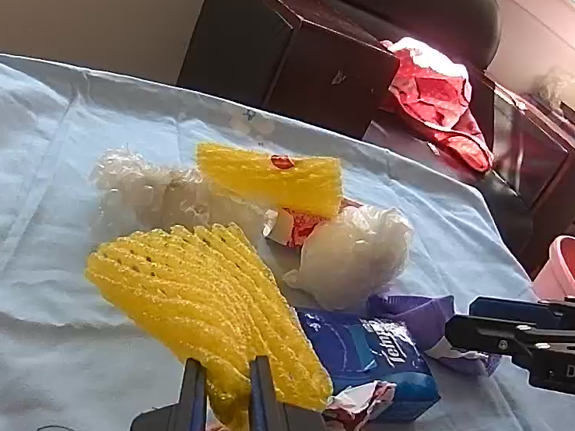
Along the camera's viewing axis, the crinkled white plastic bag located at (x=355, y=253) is 25 cm out.
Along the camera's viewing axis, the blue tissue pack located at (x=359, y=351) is 22 cm out.
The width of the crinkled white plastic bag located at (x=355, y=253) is 7 cm.
